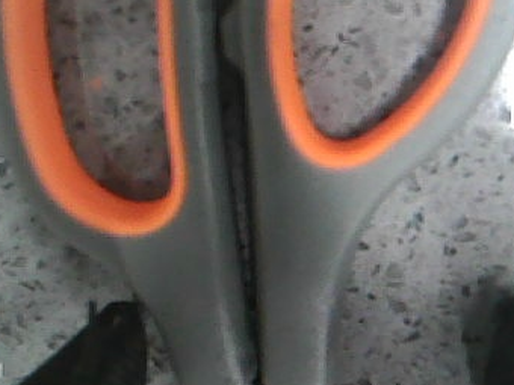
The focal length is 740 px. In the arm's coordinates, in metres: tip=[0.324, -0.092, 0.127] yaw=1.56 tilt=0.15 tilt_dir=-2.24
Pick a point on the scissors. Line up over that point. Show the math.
Scissors: pixel (253, 382)
Going straight down, the gripper lands at: (319, 347)
Gap right in the image: about -0.011 m
Gap up in the image: about -0.008 m
Image right, in the arm's axes = (cos(yaw), sin(yaw)) = (cos(1.56), sin(1.56)) = (0.011, 1.000)
Image up, in the arm's axes = (-sin(yaw), cos(yaw)) = (-1.000, 0.011)
Move = gap right * image right + gap up * image up = -0.011 * (0.011, 1.000) + (-0.008) * (-1.000, 0.011) = (0.008, -0.011) m
Goal = tip + move = (0.324, -0.092) + (0.008, -0.011) = (0.332, -0.103) m
Length of the move = sqrt(0.008^2 + (-0.011)^2) = 0.014 m
Already lined up (within 0.02 m)? 0.014 < 0.02, so yes
